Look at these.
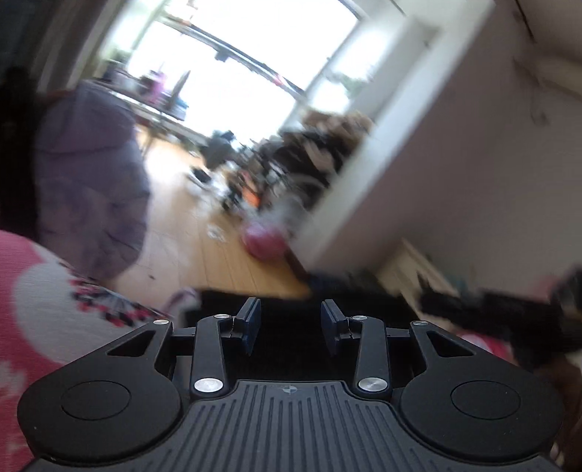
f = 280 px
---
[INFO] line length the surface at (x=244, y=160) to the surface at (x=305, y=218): 55 cm
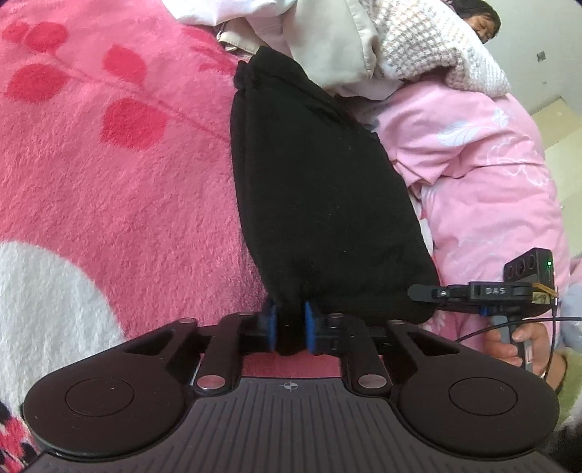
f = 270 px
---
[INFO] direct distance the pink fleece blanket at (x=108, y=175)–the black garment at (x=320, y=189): 15 cm
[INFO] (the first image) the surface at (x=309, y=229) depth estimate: 168 cm
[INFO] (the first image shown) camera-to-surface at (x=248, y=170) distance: 179 cm
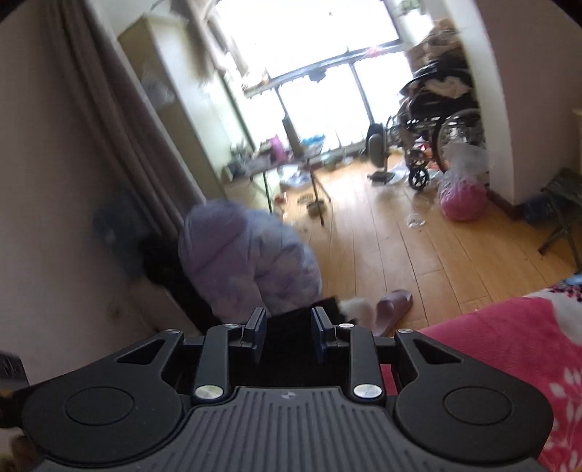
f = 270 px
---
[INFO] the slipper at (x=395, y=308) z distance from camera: 81 cm
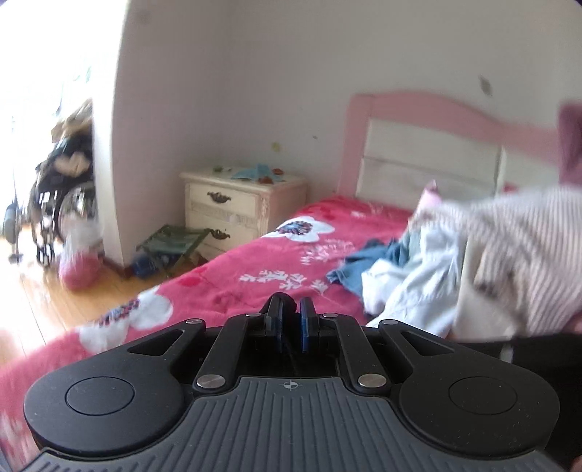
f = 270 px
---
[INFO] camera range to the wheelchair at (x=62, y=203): 115 cm
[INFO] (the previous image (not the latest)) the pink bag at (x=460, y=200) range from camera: 106 cm
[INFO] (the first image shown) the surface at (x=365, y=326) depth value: 9 cm
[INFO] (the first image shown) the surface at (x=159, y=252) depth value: 109 cm
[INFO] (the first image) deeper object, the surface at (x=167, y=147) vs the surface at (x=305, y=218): the surface at (x=167, y=147)
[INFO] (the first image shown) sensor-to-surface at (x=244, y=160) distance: 173 cm
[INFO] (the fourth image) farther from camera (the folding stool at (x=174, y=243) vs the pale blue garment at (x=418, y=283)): the folding stool
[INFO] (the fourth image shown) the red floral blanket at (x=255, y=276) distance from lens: 61 cm
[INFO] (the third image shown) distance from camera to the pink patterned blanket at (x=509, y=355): 17 cm
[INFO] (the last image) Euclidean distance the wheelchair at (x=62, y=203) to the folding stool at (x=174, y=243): 83 cm
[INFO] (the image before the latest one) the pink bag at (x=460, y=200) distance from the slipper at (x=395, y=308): 67 cm
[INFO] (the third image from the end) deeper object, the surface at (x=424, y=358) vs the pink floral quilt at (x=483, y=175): the pink floral quilt at (x=483, y=175)
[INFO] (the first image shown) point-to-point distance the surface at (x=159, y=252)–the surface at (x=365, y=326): 116 cm
